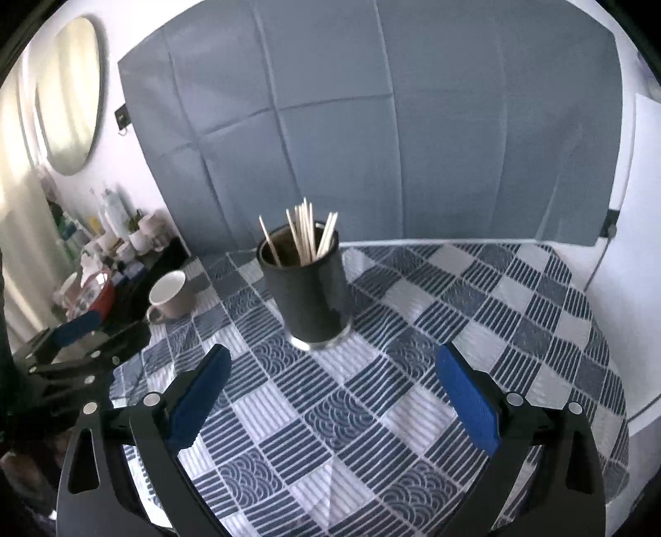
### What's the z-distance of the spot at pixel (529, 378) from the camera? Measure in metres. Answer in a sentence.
The z-distance from the camera to the spot at pixel (529, 378) is 0.264 metres.

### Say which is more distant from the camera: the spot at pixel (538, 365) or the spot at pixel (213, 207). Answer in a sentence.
Of the spot at pixel (538, 365) and the spot at pixel (213, 207), the more remote from the camera is the spot at pixel (213, 207).

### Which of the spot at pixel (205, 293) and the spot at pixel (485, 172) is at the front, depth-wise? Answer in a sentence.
Of the spot at pixel (485, 172) and the spot at pixel (205, 293), the one nearer the lens is the spot at pixel (485, 172).

